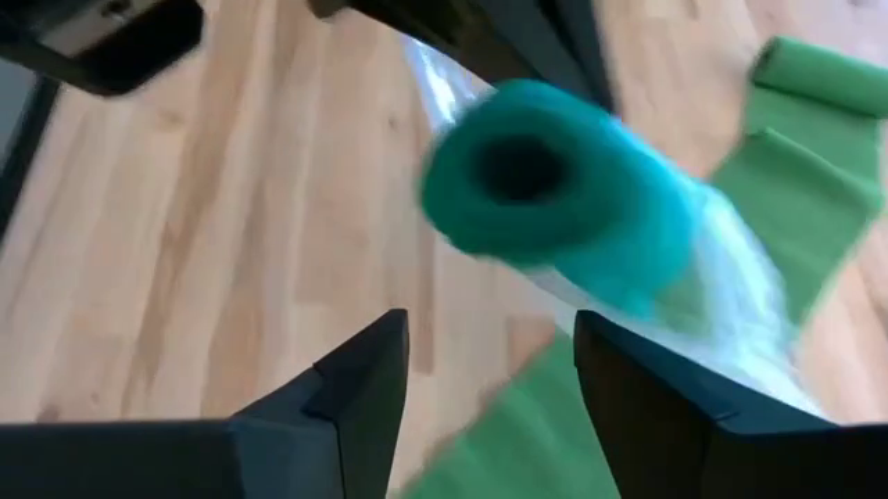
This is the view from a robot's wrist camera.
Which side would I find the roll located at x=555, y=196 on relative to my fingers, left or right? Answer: right
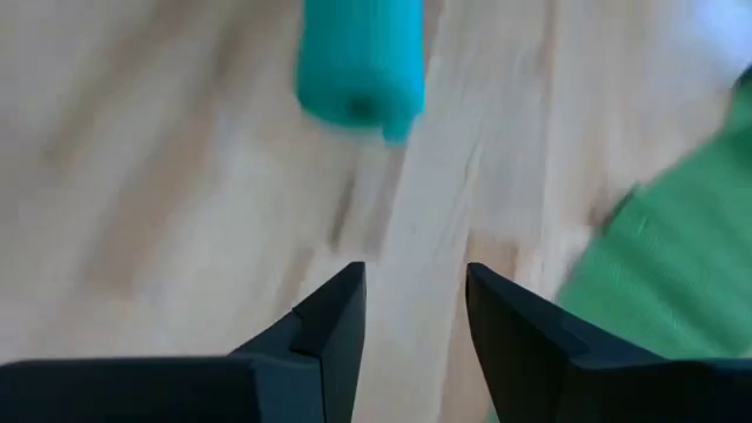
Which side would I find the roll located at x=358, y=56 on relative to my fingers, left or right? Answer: left
